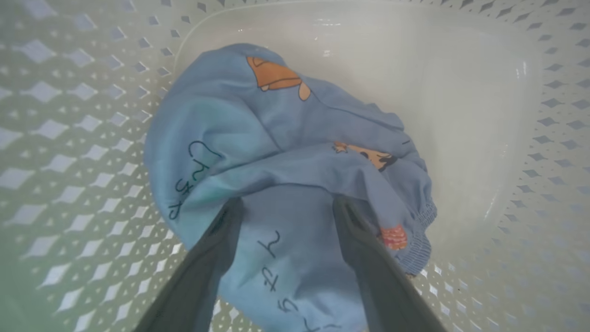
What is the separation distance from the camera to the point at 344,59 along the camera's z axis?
13.0 centimetres

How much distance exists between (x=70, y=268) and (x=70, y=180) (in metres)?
0.04

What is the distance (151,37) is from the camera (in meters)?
0.11

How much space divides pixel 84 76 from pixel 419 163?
167 millimetres

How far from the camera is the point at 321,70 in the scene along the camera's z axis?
134 millimetres

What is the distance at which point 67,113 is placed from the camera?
87 millimetres

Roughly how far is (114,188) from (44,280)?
0.148ft

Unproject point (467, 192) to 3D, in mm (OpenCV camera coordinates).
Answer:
(115, 21, 147)

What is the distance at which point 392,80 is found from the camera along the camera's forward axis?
0.434 feet

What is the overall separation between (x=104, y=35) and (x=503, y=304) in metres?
0.25

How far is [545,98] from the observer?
0.12 meters

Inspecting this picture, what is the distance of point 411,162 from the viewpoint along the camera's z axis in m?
0.13

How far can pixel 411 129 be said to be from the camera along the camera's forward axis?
0.14 m

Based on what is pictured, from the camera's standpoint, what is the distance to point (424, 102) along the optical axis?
0.13m

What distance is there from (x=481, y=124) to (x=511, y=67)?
3.4cm

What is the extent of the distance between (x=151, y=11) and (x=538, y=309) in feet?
0.82

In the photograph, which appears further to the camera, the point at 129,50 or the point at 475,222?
the point at 475,222

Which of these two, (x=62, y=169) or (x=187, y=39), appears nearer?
(x=62, y=169)

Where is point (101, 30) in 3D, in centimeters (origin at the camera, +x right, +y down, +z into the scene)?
(-7.8, -5.3, 8.8)

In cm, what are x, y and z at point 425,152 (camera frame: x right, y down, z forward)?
(8.5, -0.5, 14.5)

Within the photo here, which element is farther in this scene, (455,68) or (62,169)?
(455,68)
